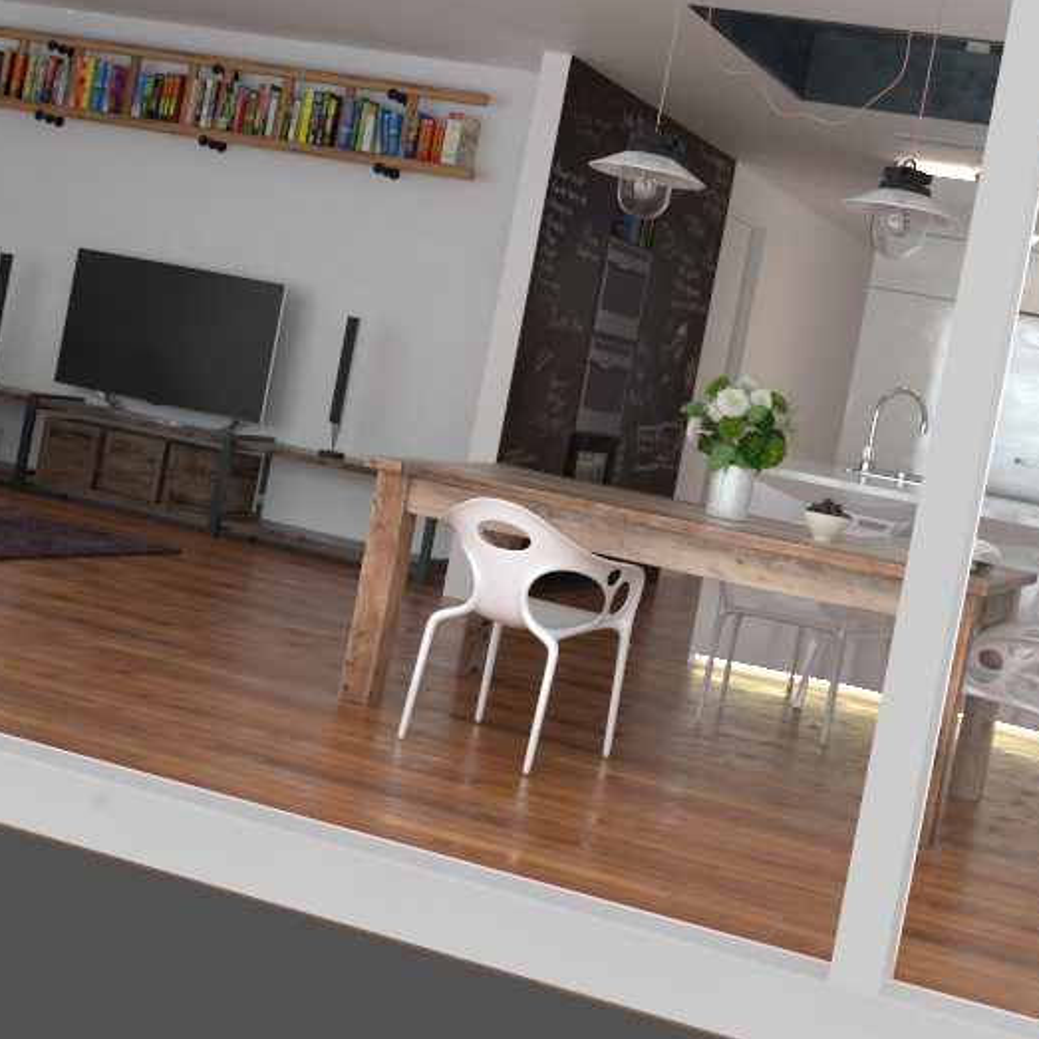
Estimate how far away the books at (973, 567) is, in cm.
514.6
